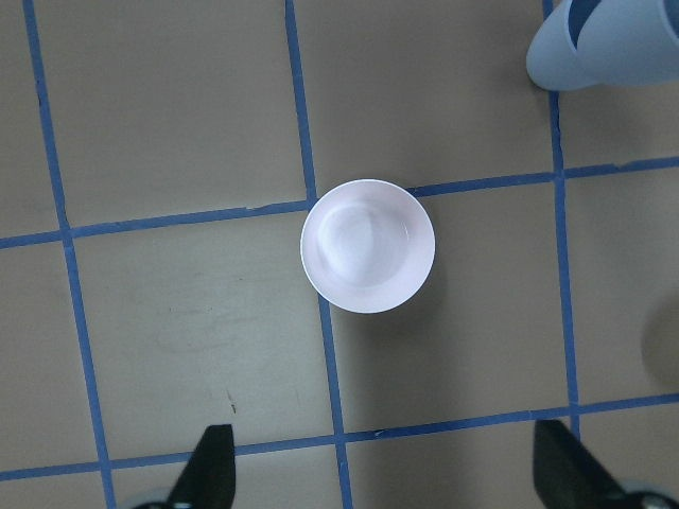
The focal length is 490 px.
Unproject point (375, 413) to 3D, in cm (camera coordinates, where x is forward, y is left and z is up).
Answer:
(49.9, -3.3, -15.9)

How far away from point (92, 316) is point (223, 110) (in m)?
0.239

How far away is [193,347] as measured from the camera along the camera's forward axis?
1.609 ft

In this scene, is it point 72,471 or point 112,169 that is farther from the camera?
point 72,471

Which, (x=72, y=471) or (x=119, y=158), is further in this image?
(x=72, y=471)

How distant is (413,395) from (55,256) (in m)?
0.379

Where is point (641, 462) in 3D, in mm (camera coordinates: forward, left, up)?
(508, -310, -215)

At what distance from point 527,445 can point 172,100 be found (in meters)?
0.492

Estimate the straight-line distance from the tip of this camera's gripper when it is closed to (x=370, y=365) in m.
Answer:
0.338

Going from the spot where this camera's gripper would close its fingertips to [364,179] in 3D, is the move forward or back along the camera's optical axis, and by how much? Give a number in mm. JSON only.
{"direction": "forward", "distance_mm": 272}

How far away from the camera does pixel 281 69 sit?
0.463 meters

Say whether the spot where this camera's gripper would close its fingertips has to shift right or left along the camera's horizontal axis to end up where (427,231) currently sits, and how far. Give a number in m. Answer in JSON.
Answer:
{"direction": "right", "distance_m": 0.064}

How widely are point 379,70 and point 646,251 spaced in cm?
31.7

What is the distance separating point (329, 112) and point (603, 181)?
274mm

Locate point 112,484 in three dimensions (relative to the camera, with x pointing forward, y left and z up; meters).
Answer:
(0.504, 0.235, -0.234)

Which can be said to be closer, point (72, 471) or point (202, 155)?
point (202, 155)

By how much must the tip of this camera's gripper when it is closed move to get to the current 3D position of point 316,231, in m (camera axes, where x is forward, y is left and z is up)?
(0.306, 0.037, 0.081)

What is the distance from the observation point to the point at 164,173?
472mm

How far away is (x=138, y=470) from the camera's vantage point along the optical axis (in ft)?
1.650

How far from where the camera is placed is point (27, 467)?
501 mm

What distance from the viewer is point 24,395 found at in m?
0.493

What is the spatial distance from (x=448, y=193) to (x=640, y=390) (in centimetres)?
28.4

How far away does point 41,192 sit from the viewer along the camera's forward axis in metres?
0.472

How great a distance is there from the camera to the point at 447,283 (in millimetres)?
487

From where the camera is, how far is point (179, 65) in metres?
0.462
